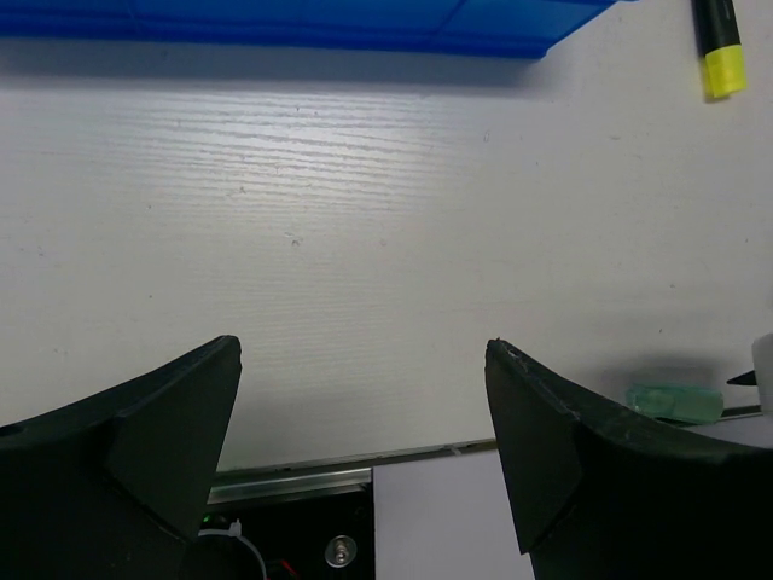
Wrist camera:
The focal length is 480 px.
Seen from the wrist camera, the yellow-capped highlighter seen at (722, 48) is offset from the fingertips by 0.26 m to the right.
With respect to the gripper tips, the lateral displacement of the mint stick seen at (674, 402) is 0.23 m to the right.
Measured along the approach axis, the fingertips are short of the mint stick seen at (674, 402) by 0.08 m.
